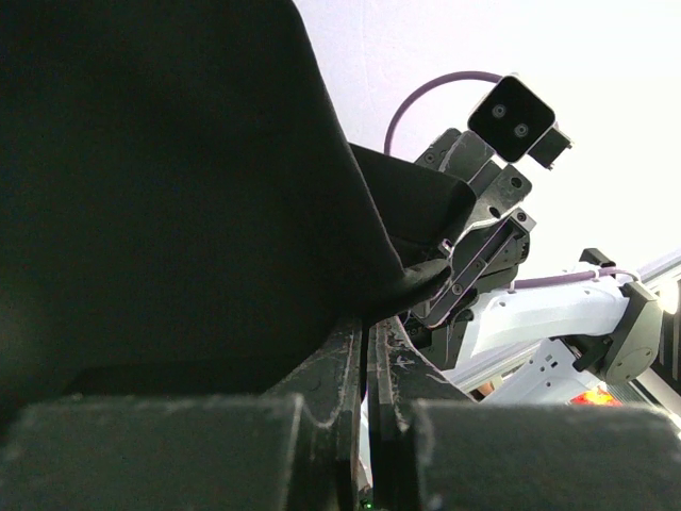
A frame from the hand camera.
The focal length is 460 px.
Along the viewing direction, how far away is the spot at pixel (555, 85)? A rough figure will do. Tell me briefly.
Estimated at 0.67 m.

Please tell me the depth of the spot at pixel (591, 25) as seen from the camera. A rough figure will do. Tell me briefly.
0.63 m.

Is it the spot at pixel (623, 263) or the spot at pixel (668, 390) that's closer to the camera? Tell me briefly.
the spot at pixel (623, 263)

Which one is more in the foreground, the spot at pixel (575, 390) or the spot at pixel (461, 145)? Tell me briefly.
The spot at pixel (461, 145), it seems.

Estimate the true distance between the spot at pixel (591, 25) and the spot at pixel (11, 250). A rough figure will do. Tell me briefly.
Roughly 0.75 m.

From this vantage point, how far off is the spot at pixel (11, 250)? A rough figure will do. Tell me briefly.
About 0.16 m from the camera.

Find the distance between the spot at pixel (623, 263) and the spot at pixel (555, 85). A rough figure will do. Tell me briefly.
Straight line: 0.44 m.

